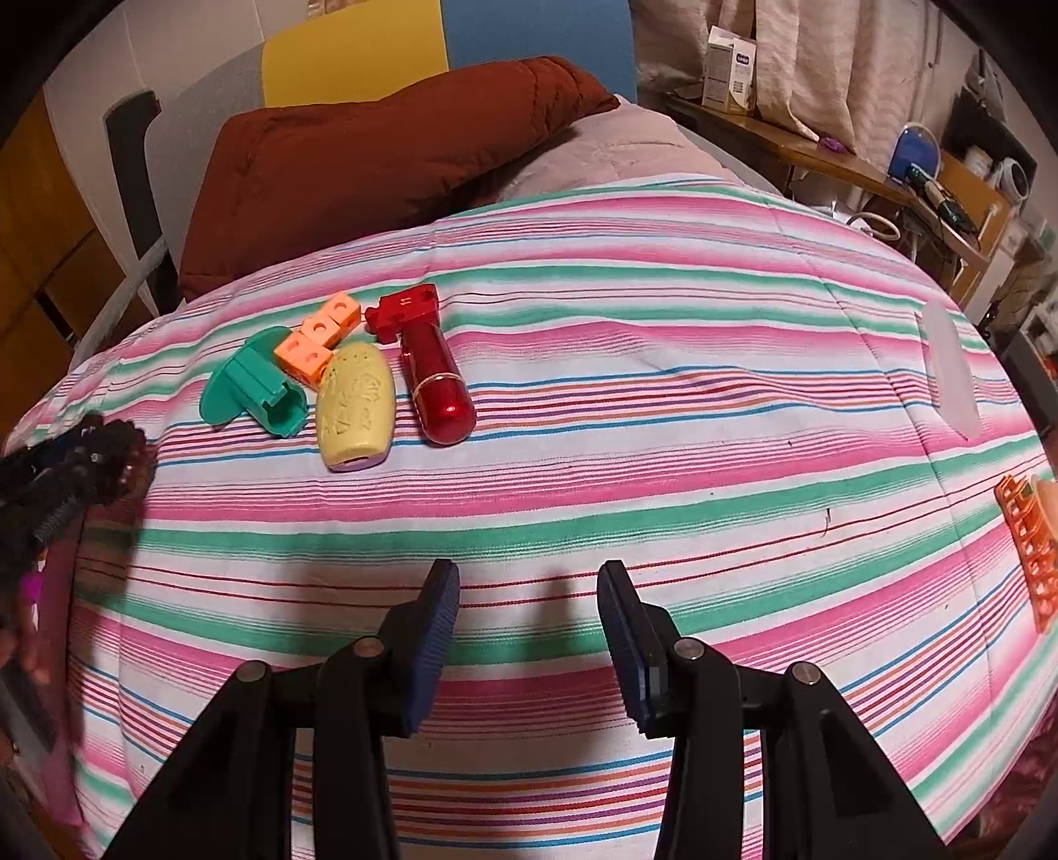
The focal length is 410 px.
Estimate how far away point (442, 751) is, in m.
0.121
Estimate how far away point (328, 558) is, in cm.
16.3
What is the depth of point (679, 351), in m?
0.215
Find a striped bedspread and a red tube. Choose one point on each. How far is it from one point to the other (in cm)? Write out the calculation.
Striped bedspread: at (695, 365), depth ~ 20.8 cm
Red tube: at (442, 401), depth ~ 17.8 cm
Gap in the image plane ~ 13.4 cm
Depth gap = 20.8 - 17.8 = 3.0 cm
Straight-line distance = sqrt(gap in the image plane**2 + depth gap**2) = sqrt(13.4**2 + 3.0**2) = 13.7 cm
